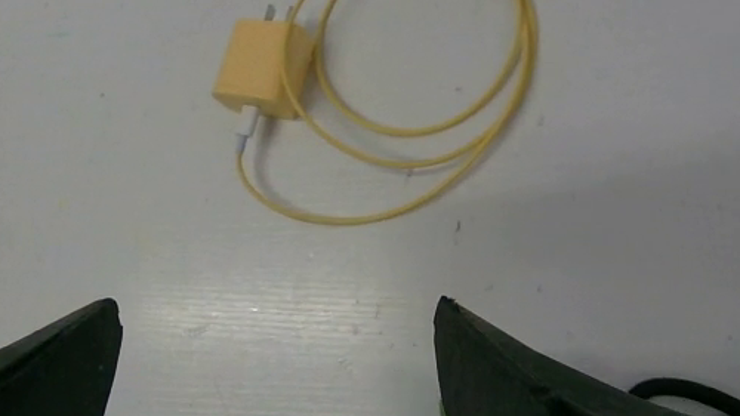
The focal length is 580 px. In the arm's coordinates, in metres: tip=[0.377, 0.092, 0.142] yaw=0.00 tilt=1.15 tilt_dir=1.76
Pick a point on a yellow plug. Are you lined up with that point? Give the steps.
Yellow plug: at (250, 71)
Where the gripper would land, going straight down: (397, 346)
Gap right in the image: about -0.061 m
Gap up in the image: about 0.135 m
Image right, in the arm's axes = (cos(yaw), sin(yaw)) = (cos(0.00), sin(0.00)) = (1.000, 0.000)
Image up, in the arm's axes = (-sin(yaw), cos(yaw)) = (0.000, 1.000)
Move = gap right * image right + gap up * image up = -0.061 * (1.000, 0.000) + 0.135 * (0.000, 1.000) = (-0.061, 0.135) m
Target = tip + move = (0.377, 0.092) + (-0.061, 0.135) = (0.316, 0.227) m
Length of the move = sqrt((-0.061)^2 + 0.135^2) = 0.148 m
Lined up (within 0.02 m)? 0.148 >= 0.02, so no
